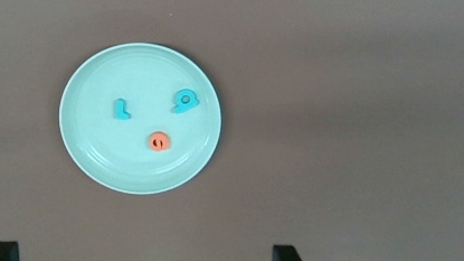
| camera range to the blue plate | 550 mm |
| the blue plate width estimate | 198 mm |
